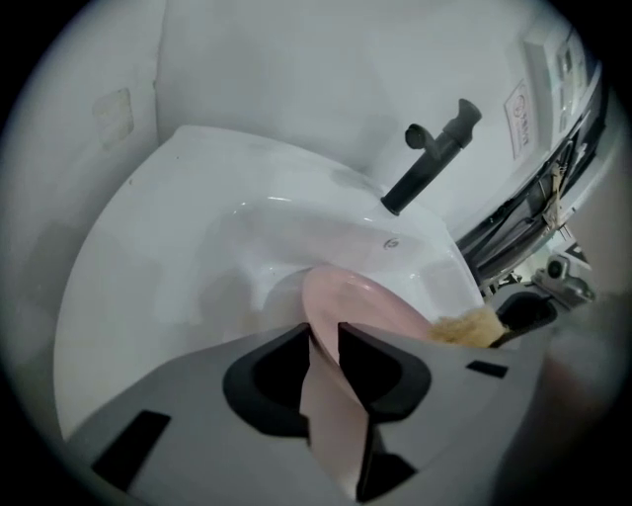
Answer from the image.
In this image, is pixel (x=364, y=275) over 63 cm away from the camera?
No.
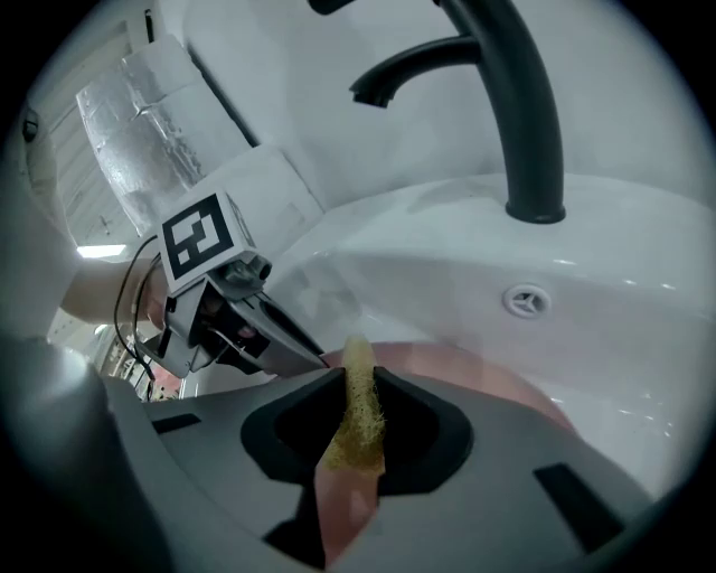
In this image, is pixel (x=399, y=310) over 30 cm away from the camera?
No.
